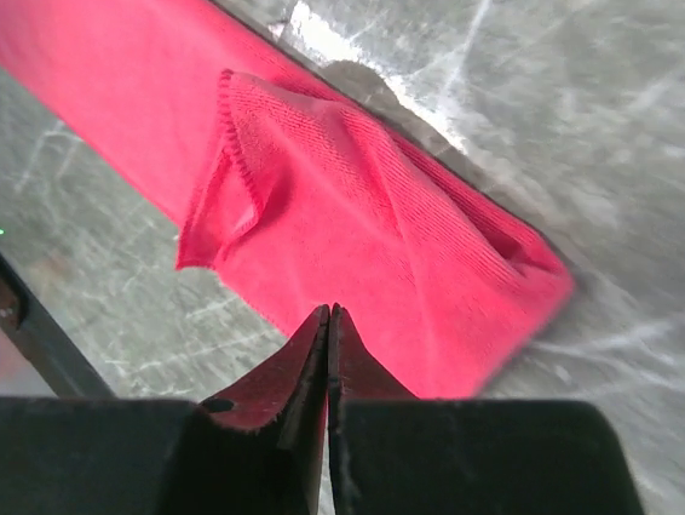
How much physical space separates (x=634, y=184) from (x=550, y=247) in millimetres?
38

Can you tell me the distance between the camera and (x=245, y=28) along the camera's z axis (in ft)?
0.746

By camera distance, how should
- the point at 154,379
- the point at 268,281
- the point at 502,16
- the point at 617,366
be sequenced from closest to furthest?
the point at 502,16, the point at 617,366, the point at 268,281, the point at 154,379

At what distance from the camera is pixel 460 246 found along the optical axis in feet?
0.608

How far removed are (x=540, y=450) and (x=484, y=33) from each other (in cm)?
17.5

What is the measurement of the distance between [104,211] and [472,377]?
11.82 inches

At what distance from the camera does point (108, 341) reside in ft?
1.468

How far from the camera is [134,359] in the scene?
430 millimetres

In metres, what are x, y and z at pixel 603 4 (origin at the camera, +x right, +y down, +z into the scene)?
(0.084, -0.081, 0.151)

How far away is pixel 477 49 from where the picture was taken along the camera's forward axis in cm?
17.6

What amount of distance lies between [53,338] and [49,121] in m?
0.262

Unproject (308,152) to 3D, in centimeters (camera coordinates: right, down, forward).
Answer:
(-1.4, -4.3, 19.7)

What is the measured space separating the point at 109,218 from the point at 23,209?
5.82 inches

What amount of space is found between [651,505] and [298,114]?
0.224m

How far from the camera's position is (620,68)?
154 millimetres

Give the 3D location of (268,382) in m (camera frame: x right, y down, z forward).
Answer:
(-0.014, 0.023, 0.087)

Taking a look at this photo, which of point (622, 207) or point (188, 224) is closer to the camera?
point (622, 207)

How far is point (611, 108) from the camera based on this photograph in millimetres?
159

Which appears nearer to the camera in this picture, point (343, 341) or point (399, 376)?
point (343, 341)

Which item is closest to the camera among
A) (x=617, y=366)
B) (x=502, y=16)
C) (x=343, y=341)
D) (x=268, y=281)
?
(x=343, y=341)

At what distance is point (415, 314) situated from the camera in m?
0.225

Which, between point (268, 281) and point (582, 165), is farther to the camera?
point (268, 281)

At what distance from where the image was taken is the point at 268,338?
31.0cm
